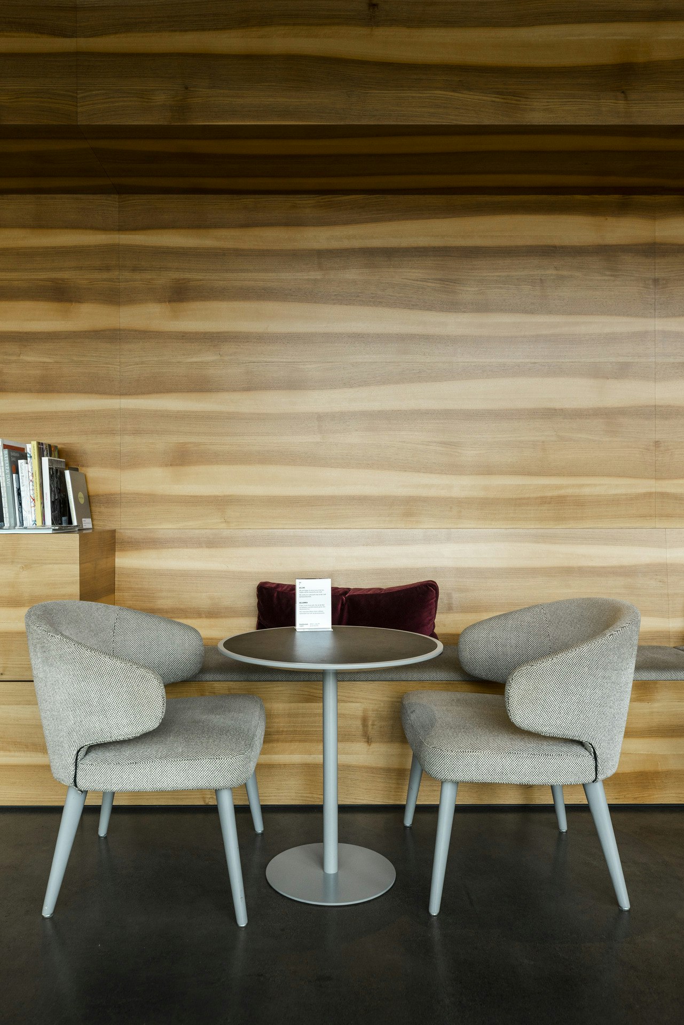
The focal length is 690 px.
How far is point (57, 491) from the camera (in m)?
3.043
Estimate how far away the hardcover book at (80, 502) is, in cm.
326.2
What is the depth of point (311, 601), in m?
2.539
